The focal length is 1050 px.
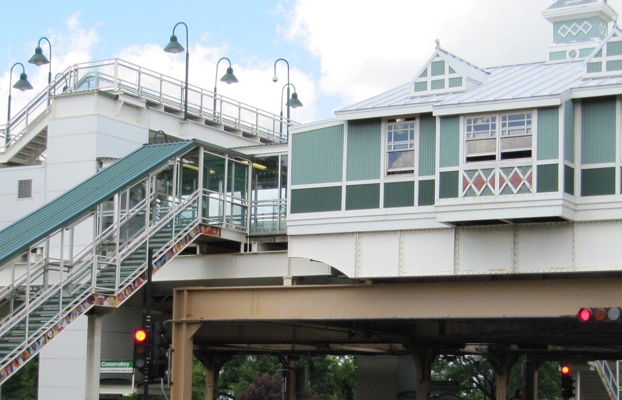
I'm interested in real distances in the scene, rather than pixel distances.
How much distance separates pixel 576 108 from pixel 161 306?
60.3ft

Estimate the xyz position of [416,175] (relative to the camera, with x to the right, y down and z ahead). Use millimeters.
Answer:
(2806, -648, 27927)

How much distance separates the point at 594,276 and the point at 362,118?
298 inches

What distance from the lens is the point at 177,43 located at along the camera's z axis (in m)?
39.7

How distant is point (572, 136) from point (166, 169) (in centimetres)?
1337

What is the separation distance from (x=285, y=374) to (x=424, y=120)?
2270 centimetres

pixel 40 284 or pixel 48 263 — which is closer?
pixel 48 263

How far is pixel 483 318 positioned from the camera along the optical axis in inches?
1061

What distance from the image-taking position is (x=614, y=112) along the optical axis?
25.8 meters

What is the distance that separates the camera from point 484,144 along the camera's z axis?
26349 mm

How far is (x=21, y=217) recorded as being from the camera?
43615mm

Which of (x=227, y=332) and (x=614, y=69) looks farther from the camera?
(x=227, y=332)

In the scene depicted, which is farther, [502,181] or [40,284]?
[40,284]

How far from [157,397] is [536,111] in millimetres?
50704

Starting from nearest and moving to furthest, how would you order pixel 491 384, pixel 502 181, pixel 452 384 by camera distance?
pixel 502 181, pixel 452 384, pixel 491 384

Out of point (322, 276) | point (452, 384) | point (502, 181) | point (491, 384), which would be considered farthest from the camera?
point (491, 384)

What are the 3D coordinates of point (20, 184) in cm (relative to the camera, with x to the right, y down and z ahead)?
(-1238, -66, 4472)

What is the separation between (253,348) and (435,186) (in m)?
21.2

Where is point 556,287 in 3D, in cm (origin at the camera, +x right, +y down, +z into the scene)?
(614, 220, 2606)

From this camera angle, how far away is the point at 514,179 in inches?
1004

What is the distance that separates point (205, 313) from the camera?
30.3m

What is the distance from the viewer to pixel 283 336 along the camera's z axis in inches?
1470

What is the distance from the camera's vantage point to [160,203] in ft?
107
